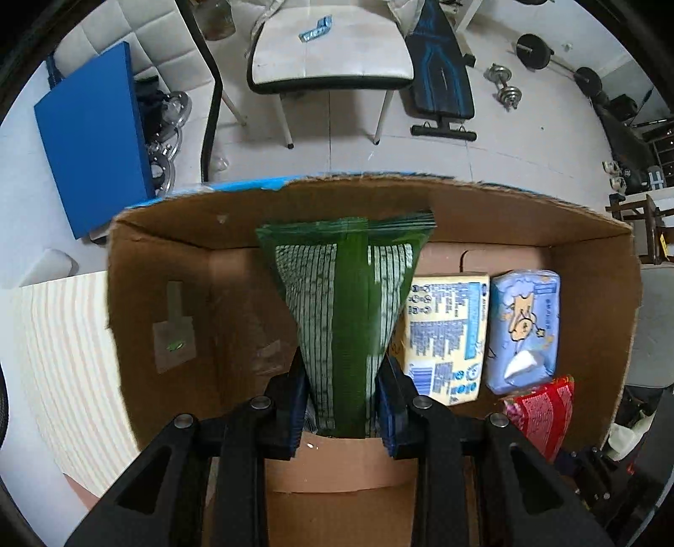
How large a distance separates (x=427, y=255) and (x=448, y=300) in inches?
1.66

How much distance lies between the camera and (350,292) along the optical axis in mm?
92

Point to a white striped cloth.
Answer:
[54,353]

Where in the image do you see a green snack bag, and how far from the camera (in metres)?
(345, 310), 0.092 metres

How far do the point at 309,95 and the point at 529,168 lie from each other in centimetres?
99.7

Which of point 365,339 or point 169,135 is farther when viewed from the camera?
point 169,135

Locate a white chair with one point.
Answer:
(328, 51)

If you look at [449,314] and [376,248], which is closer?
[376,248]

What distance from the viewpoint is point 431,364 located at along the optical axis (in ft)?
0.453

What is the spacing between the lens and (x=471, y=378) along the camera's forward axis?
13.9cm

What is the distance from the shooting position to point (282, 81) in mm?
432

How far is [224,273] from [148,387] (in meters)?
0.097

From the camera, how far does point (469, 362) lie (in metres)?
0.138

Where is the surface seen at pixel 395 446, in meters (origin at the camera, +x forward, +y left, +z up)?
(0.064, -0.017, -0.047)

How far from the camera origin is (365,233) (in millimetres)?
99

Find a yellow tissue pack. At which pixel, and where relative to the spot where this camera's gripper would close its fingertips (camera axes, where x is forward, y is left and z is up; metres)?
(443, 331), offset (0.007, -0.060, 0.009)

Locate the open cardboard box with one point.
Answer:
[167, 295]

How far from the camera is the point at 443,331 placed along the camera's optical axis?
13.7cm

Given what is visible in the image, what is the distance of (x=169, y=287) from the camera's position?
0.409 ft

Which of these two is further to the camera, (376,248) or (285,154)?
(285,154)

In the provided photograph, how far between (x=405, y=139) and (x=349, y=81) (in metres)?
0.433

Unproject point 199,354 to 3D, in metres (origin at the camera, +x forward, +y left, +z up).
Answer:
(0.150, 0.094, -0.046)

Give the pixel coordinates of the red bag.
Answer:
[542, 411]
